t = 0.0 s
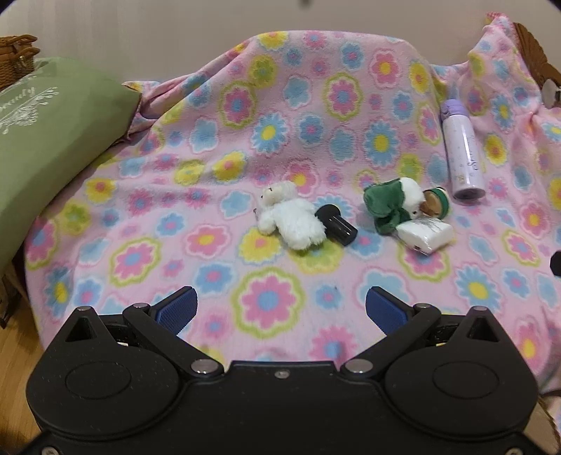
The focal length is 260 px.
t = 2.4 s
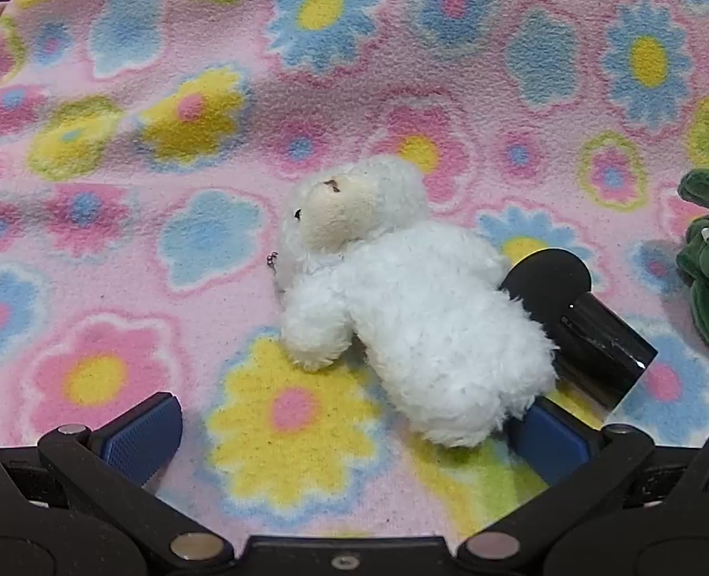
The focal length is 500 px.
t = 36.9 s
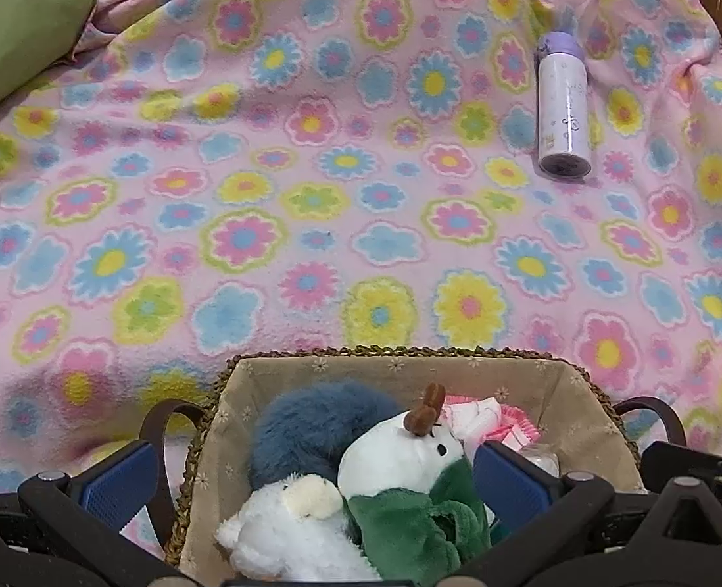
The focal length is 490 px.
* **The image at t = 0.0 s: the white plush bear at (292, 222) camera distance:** 29.7 centimeters.
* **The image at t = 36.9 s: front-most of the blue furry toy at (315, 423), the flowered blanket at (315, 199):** The blue furry toy.
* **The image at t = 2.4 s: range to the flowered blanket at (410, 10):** 22.5 centimeters.
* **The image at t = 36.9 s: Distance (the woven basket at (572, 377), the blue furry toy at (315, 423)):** 16.5 centimeters.
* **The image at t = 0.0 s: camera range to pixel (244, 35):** 37.7 centimeters.
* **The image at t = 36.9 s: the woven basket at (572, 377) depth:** 29.0 centimeters.
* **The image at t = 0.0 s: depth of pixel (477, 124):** 36.9 centimeters.
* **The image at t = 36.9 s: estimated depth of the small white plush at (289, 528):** 17.8 centimeters.
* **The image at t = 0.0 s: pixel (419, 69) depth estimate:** 35.1 centimeters.
